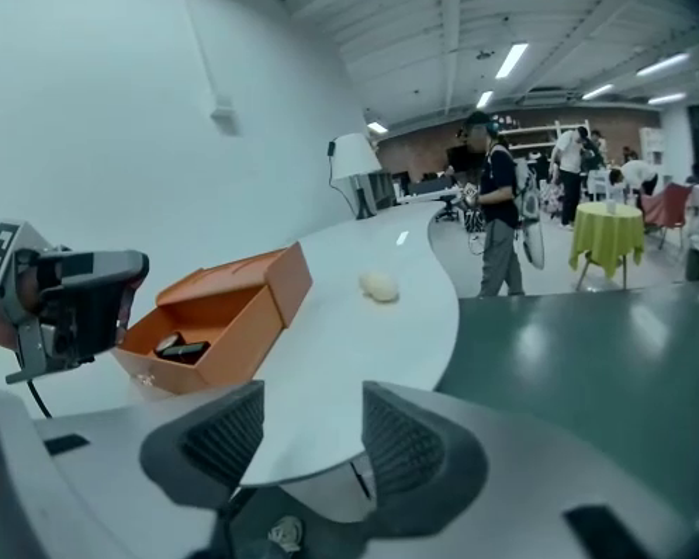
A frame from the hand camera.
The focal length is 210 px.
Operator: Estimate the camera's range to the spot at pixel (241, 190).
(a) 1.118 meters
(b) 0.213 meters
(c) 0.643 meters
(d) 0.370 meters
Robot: c
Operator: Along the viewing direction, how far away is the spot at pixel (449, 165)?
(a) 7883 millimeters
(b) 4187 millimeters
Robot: b
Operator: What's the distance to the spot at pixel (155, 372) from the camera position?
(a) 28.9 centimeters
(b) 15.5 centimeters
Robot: b
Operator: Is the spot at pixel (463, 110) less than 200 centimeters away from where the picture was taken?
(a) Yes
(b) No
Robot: b
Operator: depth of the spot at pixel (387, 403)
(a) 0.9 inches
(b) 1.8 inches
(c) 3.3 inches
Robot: c
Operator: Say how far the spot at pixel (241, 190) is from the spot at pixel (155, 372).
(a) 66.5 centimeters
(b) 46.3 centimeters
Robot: a
